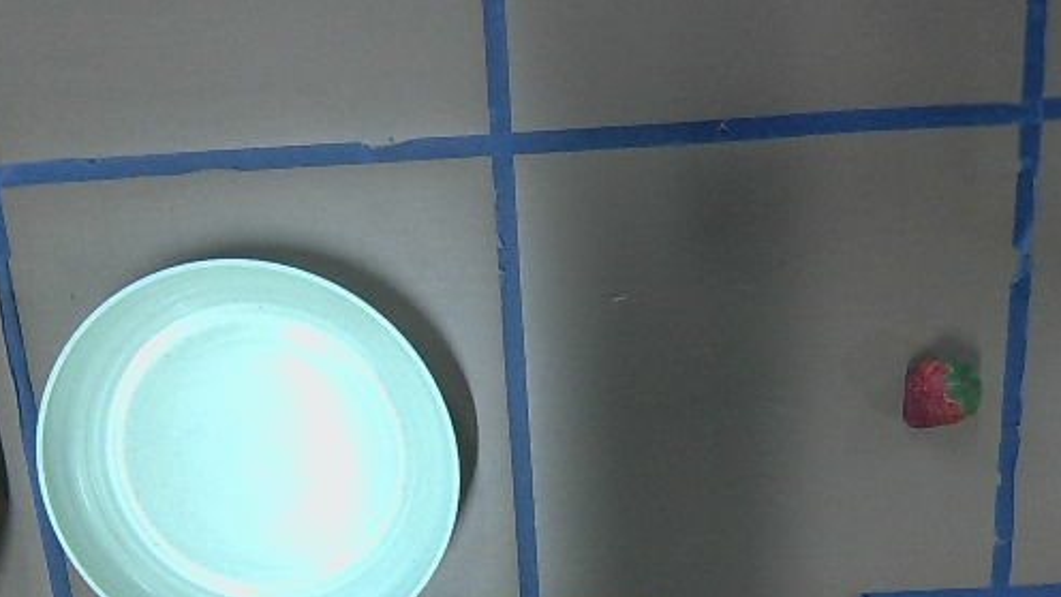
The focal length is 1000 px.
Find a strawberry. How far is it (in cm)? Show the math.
Position in the image: (940, 388)
Opposite edges: (905, 392), (980, 392)
Apparent size = 980 - 905 = 75 px
Real size ≈ 3.2 cm
Depth = focal length × real size / apparent size = 1000 × 3.2 / 75 = 42.7 cm
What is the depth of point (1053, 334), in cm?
47.4
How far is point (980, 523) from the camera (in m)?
0.50
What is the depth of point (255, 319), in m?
0.47
